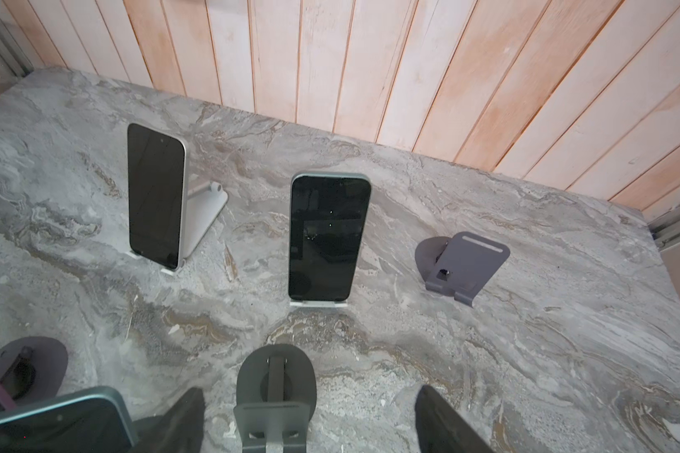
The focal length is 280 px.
<question>Does the dark stand at (277,387) lie farther from the camera than the blue-edged phone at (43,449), or closer to it?</question>
<answer>Farther</answer>
<question>Which direction, right or left, gets the dark stand at (277,387) over to the blue-edged phone?</question>
<answer>Left</answer>
<question>Quick one: down or up in the image to get the gripper clear of the blue-edged phone?</question>
<answer>Up</answer>
